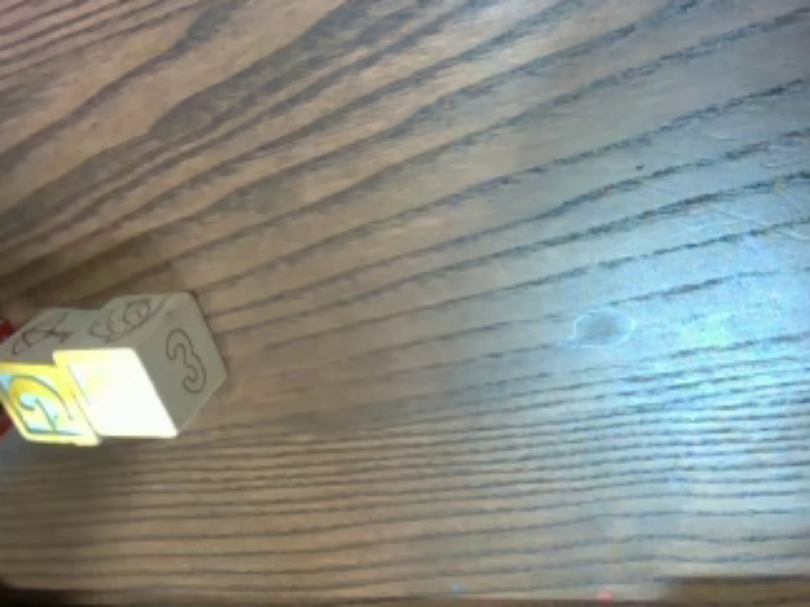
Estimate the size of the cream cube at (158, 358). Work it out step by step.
Actual size ≈ 4.0 cm
Opposite edges: (82, 402), (207, 332)
Apparent size = √((207 - 82)² + (402 - 332)²) = 143 px
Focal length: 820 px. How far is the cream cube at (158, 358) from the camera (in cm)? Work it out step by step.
Depth = focal length · actual size / apparent size = 820 · 4.0 / 143 = 22.9 cm
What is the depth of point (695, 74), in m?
0.16
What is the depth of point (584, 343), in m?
0.20
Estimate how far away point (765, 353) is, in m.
0.19
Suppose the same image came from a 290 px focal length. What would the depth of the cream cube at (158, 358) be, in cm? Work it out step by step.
Depth = focal length · actual size / apparent size = 290 · 4.0 / 143 = 8.1 cm
